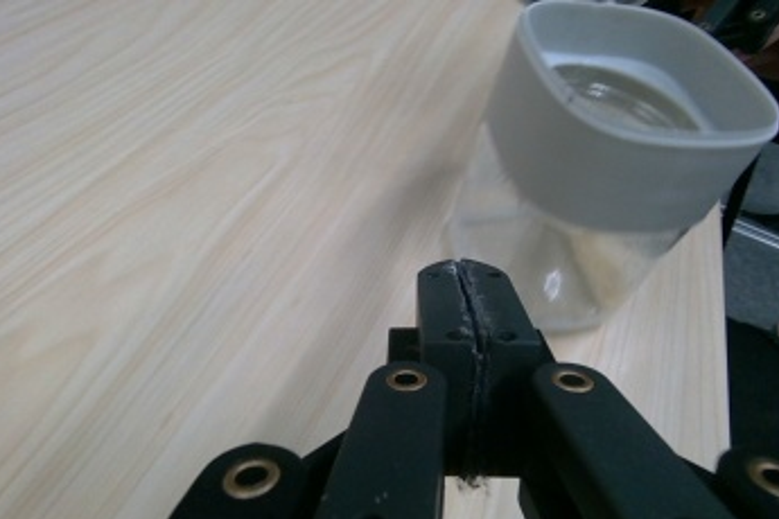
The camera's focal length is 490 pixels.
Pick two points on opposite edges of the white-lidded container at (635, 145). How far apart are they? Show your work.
Real size ≈ 7.7 cm
Opposite edges: (500, 72), (683, 233)
Size in pixels = √((683 − 500)² + (233 − 72)²) = 244 px
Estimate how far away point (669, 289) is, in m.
0.235
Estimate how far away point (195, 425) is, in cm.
16.2
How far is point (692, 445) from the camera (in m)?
0.188
